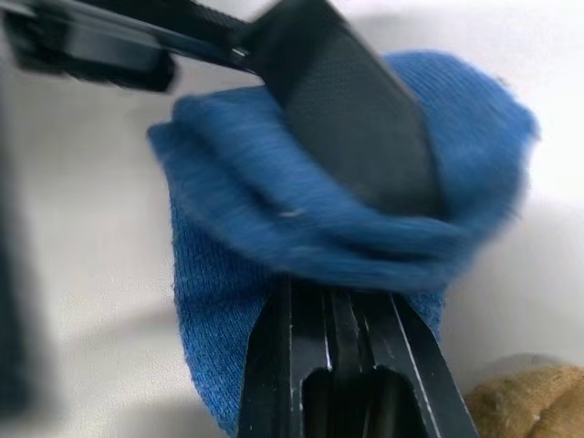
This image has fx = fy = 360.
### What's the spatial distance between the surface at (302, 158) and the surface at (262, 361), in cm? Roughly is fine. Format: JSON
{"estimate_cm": 4}

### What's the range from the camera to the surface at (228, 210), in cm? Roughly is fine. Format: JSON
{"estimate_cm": 7}

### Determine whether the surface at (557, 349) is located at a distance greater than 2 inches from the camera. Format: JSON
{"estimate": true}

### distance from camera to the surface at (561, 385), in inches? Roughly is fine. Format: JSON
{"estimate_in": 3}

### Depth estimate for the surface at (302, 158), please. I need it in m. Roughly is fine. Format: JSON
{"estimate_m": 0.07}

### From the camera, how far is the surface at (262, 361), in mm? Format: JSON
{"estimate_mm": 61}

